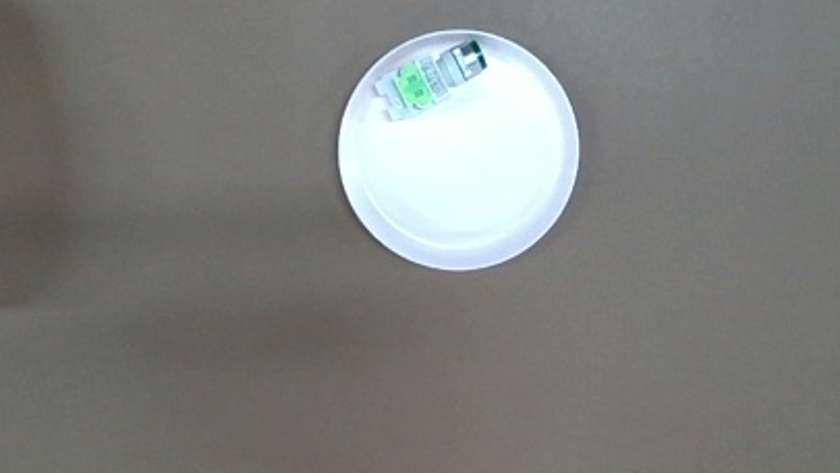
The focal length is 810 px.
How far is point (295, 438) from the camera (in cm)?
66.6
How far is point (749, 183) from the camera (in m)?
0.63
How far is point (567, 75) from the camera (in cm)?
62.5
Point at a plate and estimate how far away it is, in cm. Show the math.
Location: (459, 185)
Endpoints: (339, 149), (577, 149)
Apparent size = 577 - 339 = 238 px
Actual size ≈ 18.5 cm
Distance = focal length · actual size / apparent size = 810 · 18.5 / 238 = 63.0 cm
